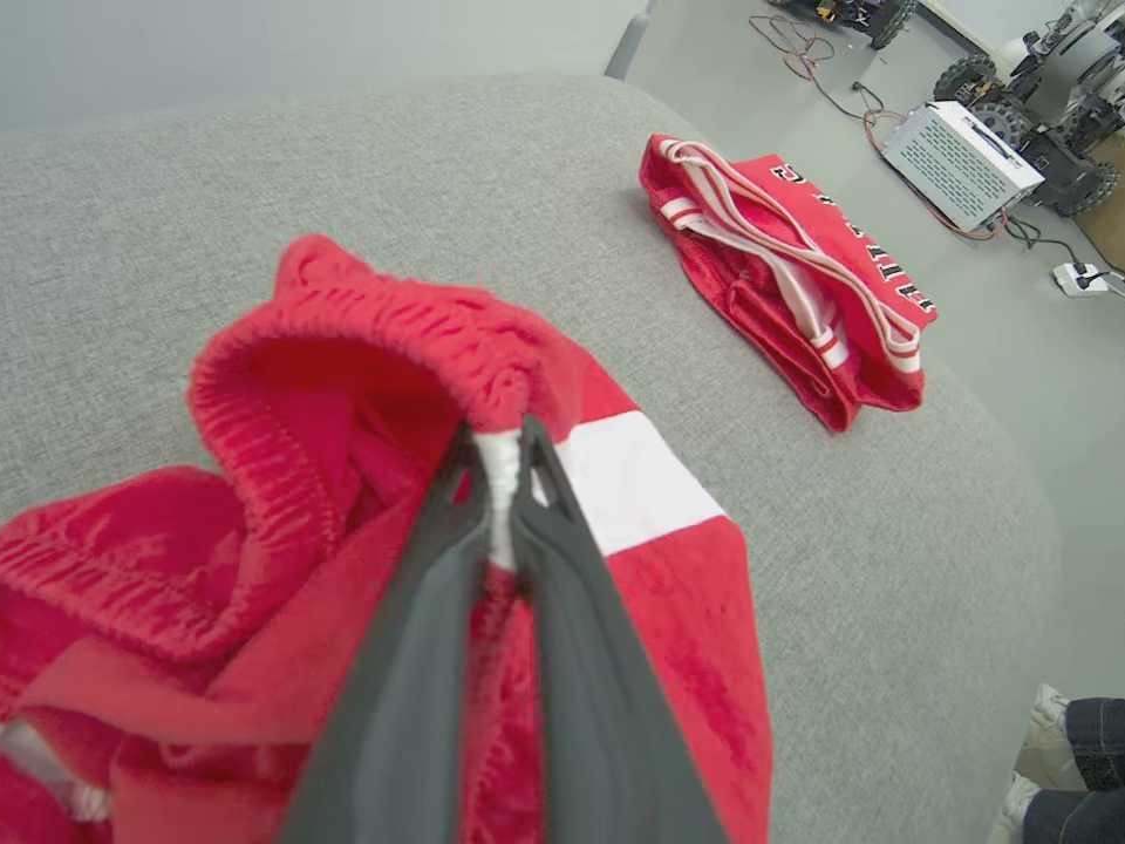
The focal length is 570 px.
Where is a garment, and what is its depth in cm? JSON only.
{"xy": [791, 271], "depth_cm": 29.4}
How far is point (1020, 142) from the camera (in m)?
1.666
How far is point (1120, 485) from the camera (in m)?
1.185
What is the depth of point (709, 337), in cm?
29.2
